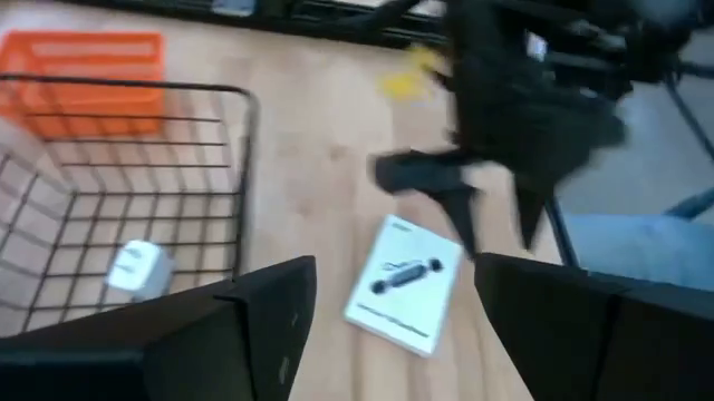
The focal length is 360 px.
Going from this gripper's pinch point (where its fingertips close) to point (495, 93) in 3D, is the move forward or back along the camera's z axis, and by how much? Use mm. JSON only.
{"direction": "forward", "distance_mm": 115}

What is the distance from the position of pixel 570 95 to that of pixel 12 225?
465 mm

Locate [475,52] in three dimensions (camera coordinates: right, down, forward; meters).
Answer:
(0.072, -0.094, 0.223)

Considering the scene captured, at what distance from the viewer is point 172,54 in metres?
0.48

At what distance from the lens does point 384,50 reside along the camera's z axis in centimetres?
54.6

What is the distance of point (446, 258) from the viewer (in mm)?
360

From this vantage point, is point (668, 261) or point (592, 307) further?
point (668, 261)

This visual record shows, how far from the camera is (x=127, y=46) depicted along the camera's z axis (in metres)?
0.41

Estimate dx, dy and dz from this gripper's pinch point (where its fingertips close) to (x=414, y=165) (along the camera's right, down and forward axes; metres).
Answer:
(0.025, -0.044, 0.124)

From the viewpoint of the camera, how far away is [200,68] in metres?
0.47

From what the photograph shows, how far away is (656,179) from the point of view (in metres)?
1.71

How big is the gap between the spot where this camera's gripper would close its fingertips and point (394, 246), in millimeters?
251

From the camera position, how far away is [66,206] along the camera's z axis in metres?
0.35

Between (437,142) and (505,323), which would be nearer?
(505,323)

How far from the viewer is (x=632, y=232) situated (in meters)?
0.67

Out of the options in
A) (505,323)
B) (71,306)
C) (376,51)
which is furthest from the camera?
(376,51)

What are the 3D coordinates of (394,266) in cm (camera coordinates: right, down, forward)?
(3.3, 6.0, 34.7)

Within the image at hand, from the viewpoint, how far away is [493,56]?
8.66 inches

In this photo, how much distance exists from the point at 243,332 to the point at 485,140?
21.2 centimetres

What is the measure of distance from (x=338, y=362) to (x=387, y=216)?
0.486ft

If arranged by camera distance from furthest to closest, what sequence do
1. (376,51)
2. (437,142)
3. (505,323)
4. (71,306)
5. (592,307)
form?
(376,51)
(437,142)
(71,306)
(505,323)
(592,307)

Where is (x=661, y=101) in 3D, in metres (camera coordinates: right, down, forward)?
(1.715, -0.585, 2.035)

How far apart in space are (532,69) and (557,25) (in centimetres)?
2.9

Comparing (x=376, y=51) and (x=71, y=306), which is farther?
(x=376, y=51)

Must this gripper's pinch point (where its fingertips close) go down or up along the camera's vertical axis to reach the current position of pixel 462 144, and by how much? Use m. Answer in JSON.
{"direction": "up", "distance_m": 0.061}

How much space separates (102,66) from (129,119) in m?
0.10

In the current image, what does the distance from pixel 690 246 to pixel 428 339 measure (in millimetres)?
619
